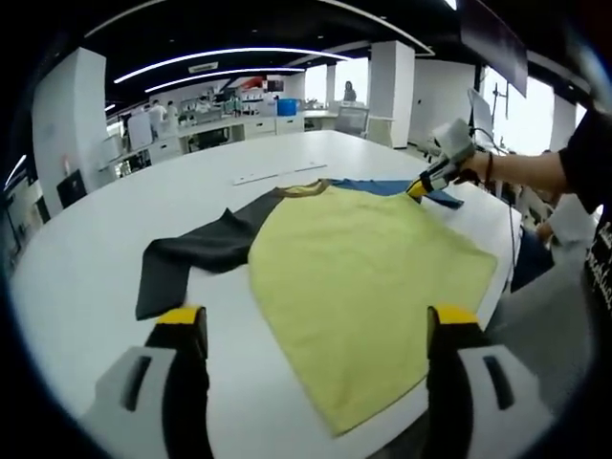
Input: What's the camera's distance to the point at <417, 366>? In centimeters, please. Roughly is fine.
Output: approximately 15 cm
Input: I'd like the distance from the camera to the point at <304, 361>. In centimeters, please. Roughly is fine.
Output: approximately 17 cm
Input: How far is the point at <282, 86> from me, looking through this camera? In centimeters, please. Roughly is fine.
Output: approximately 447 cm
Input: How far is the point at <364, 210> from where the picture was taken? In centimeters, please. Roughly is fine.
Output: approximately 39 cm
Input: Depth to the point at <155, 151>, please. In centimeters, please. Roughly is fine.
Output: approximately 160 cm
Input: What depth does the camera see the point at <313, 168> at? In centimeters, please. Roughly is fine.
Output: approximately 60 cm
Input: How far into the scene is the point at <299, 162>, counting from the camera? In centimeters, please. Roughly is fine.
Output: approximately 65 cm
